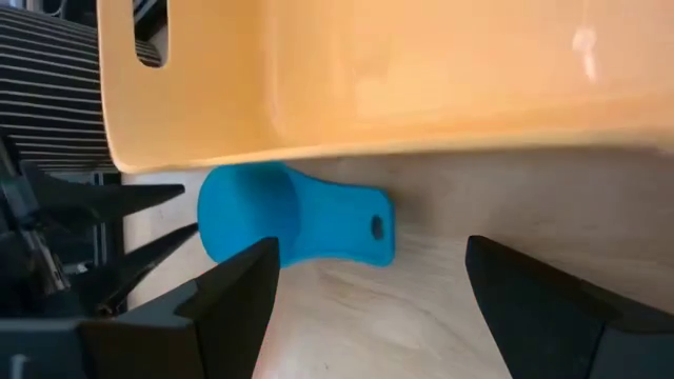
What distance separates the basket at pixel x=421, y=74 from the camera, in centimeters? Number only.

12.7

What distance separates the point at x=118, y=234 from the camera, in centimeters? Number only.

43.1

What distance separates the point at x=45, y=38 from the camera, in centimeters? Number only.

24.8

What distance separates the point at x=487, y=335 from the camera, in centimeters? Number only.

11.4

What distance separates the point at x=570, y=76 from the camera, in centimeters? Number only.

9.5

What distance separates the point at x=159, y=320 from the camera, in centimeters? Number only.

5.7

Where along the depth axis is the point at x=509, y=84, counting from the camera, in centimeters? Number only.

10.6

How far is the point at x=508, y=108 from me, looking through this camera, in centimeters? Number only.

10.6

